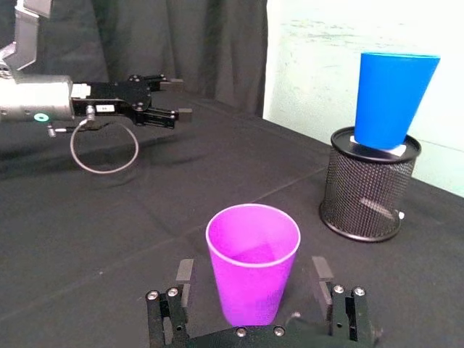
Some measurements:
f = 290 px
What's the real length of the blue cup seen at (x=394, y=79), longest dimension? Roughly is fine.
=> 8 cm.
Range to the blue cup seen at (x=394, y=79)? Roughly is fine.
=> 23 cm.
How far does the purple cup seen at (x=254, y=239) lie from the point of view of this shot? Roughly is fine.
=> 23 cm.
